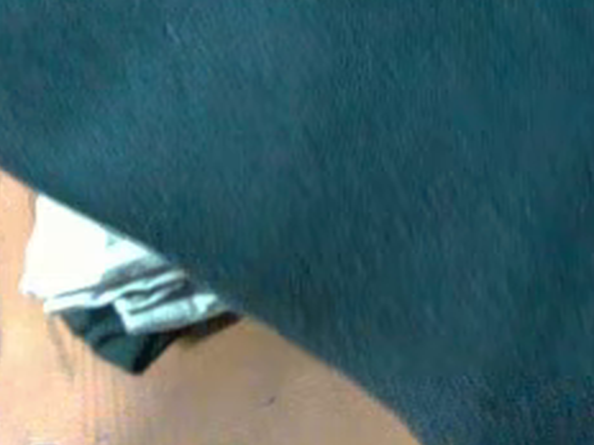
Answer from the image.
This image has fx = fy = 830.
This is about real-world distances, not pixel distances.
Measure pixel (21, 272) to pixel (6, 377), straight line. 11.4 centimeters.
Is pixel (211, 372) nearer the camera than pixel (21, 272) is? Yes.
What depth would a depth sensor at the camera report for pixel (101, 328)? 57.1 centimeters.
What's the 3D distance pixel (101, 328) to pixel (293, 354)? 13.6 centimeters.
How far off is pixel (293, 354) from whoever took this picture? 51.5 centimeters.
For the log: distance between pixel (211, 372) and pixel (175, 428)? 4.1 centimeters.
In this picture, how far from the camera is pixel (175, 428)? 51.6 centimeters.
Estimate how far from the lens pixel (6, 377) is. 63.0 centimeters.
